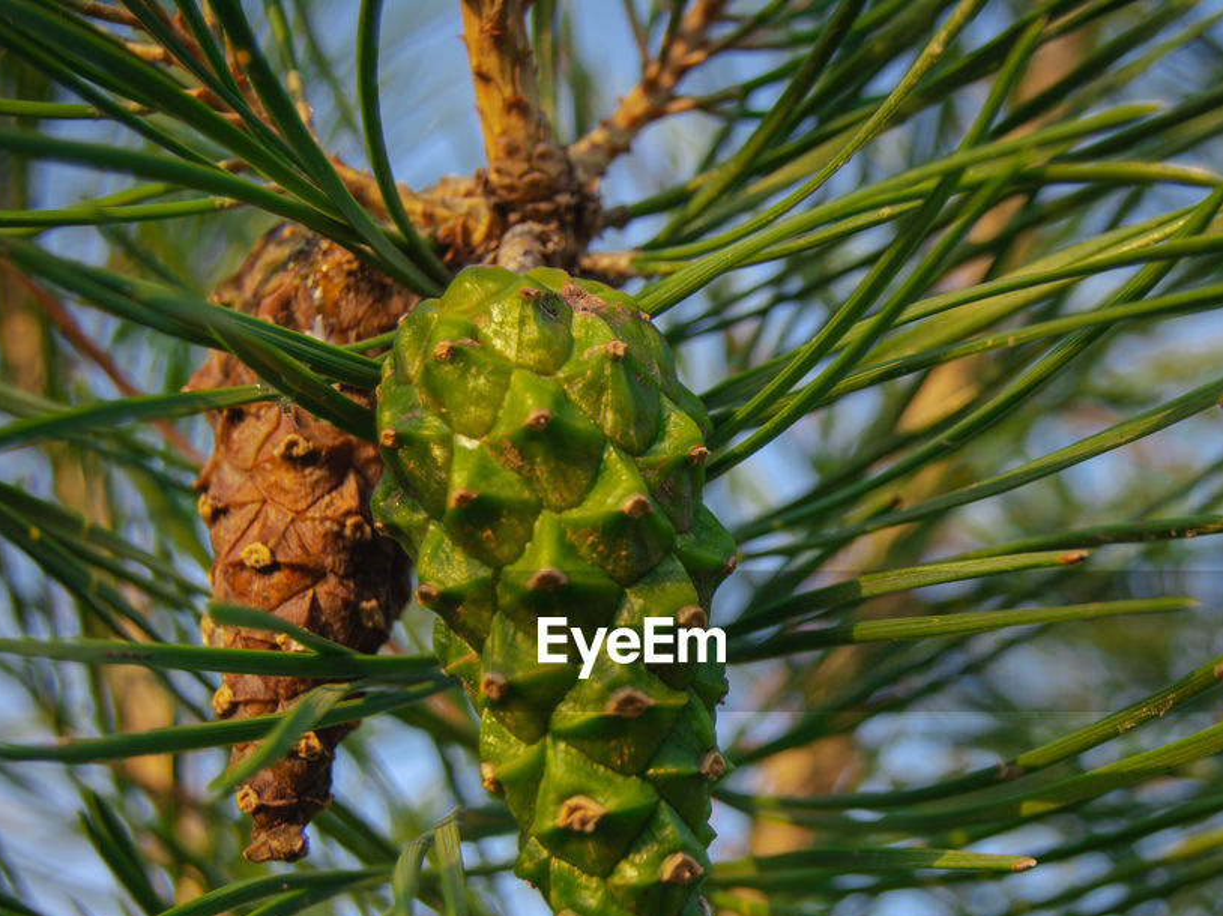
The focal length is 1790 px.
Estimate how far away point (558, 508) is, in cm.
10.5
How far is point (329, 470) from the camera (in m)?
0.12
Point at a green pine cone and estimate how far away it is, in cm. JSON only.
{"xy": [586, 545], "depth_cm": 10.4}
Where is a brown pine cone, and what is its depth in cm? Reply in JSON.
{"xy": [298, 514], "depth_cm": 12.0}
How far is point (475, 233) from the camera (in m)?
0.13
